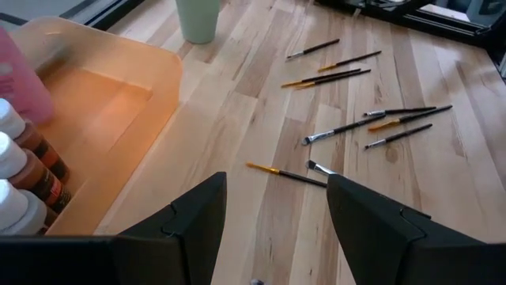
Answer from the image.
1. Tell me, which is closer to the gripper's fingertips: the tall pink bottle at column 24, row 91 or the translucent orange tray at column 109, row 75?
the tall pink bottle
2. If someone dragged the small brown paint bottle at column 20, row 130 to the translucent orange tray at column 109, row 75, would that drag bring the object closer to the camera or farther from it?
farther
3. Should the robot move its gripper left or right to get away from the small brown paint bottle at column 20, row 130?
right
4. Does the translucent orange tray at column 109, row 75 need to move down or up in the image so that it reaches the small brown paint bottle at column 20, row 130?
down
